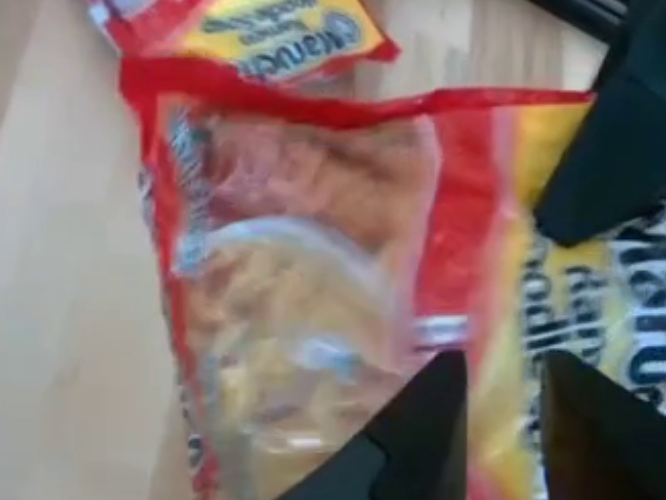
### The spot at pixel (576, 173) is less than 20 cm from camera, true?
Yes.

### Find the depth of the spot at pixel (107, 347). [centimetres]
About 27.7 cm.

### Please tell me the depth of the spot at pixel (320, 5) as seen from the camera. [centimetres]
About 34.7 cm.

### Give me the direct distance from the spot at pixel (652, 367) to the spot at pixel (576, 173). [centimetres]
About 4.5 cm.

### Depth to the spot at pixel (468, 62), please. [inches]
About 16.7 in.

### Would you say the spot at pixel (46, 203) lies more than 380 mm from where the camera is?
No.

